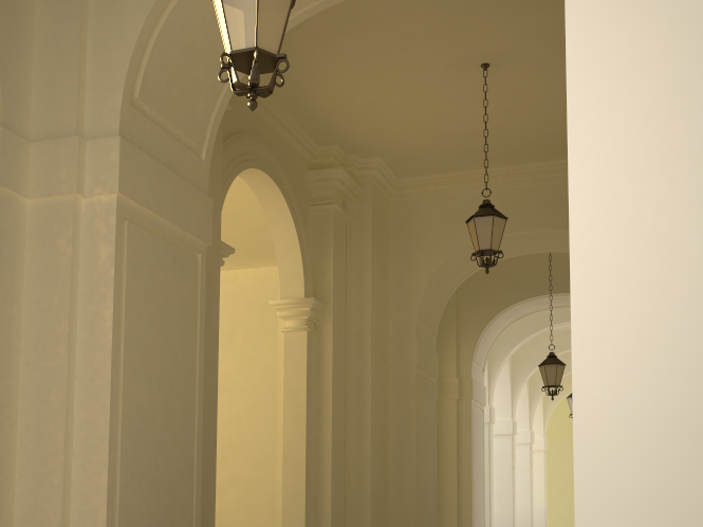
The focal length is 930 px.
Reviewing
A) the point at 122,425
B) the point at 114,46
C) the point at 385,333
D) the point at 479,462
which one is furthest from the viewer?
the point at 479,462

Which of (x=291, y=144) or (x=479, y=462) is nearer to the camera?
(x=291, y=144)

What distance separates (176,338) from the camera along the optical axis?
746 cm

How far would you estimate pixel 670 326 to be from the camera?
106 centimetres

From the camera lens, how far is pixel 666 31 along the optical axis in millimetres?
1151

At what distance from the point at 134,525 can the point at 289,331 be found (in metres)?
6.66

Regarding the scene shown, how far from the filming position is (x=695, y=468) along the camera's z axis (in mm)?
1012

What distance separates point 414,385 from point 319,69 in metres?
5.28

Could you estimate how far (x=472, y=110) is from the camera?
12.8m

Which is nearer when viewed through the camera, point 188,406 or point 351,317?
point 188,406

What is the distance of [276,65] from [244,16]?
0.27 metres

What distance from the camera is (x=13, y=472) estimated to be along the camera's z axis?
21.1 ft

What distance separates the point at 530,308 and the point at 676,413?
18941mm

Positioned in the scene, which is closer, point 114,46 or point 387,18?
point 114,46

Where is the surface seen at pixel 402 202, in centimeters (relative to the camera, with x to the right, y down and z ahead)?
(82, -96, 1540)

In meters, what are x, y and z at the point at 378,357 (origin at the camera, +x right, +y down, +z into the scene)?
(0.42, 1.44, 14.25)

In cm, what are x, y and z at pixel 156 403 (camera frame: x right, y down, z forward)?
(-151, 108, 707)

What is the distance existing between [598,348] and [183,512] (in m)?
6.68

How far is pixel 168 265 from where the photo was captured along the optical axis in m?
7.47

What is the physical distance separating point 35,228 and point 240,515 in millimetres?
14041

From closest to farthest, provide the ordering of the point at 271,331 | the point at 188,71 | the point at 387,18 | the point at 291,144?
the point at 188,71
the point at 387,18
the point at 291,144
the point at 271,331

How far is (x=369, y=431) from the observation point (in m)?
13.6

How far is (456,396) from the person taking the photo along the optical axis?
18.7 m
